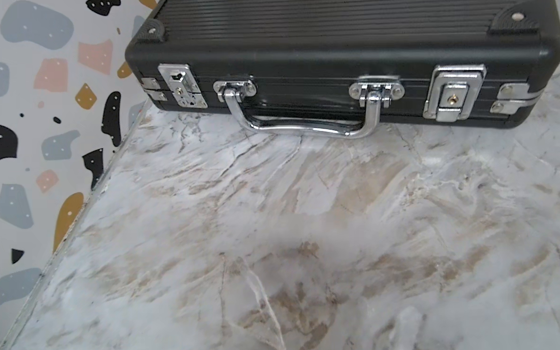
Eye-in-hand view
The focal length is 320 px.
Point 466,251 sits 18.3 centimeters from the camera.
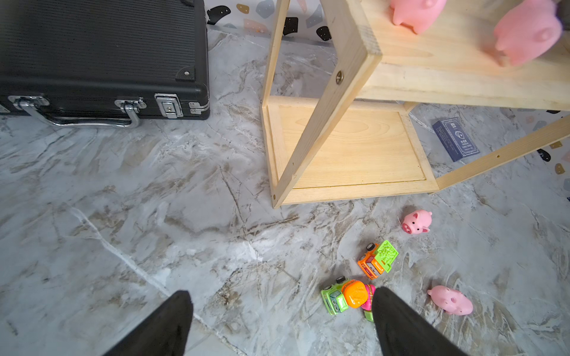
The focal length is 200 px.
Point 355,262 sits 29.5 centimeters from the camera.
